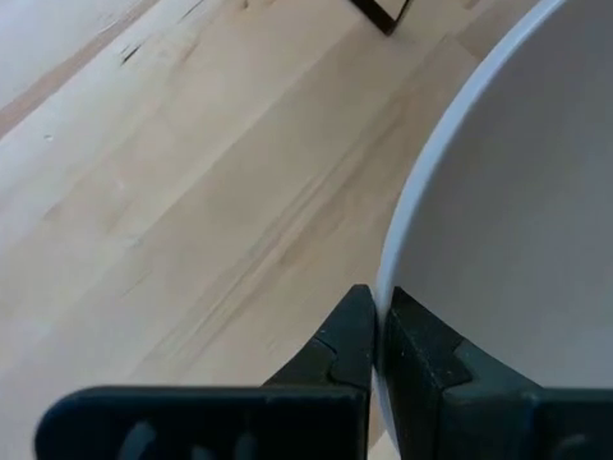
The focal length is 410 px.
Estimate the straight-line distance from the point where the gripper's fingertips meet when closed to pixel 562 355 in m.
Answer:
0.069

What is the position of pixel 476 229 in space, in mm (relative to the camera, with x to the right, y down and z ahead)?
(46, 0, 107)

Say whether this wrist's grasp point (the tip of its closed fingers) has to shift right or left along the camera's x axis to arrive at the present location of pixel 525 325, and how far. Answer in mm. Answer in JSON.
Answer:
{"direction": "right", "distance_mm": 47}

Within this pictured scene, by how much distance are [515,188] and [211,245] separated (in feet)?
0.572

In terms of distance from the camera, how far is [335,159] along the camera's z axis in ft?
0.826

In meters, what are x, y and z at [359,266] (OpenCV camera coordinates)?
(0.032, 0.022, 0.248)

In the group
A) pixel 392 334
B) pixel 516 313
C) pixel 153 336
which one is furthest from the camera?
pixel 153 336

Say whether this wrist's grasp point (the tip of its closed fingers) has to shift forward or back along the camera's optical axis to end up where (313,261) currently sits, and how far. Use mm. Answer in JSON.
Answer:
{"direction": "forward", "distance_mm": 137}

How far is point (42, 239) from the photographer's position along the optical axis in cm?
23.2

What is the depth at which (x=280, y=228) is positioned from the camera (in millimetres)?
245

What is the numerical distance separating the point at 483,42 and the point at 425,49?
0.042 meters

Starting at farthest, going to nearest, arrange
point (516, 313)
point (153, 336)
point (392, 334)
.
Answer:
1. point (153, 336)
2. point (516, 313)
3. point (392, 334)

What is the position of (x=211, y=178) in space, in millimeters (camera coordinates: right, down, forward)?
(-54, -30, 244)

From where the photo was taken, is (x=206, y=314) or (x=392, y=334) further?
(x=206, y=314)

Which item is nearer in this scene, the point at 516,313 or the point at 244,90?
the point at 516,313

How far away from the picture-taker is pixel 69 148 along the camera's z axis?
23.7 centimetres

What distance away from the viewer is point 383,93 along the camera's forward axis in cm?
25.8

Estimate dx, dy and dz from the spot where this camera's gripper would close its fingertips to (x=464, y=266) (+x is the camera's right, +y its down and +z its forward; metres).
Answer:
(0.023, -0.010, 0.002)

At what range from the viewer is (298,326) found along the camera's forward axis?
241mm

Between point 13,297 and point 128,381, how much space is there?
7.4 centimetres

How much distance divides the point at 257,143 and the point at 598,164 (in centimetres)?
18.0

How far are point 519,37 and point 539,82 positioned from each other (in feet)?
0.052

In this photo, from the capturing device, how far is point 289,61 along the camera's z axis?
0.254 metres

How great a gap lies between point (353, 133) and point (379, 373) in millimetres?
187

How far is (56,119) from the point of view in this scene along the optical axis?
238 millimetres

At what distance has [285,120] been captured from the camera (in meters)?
0.250
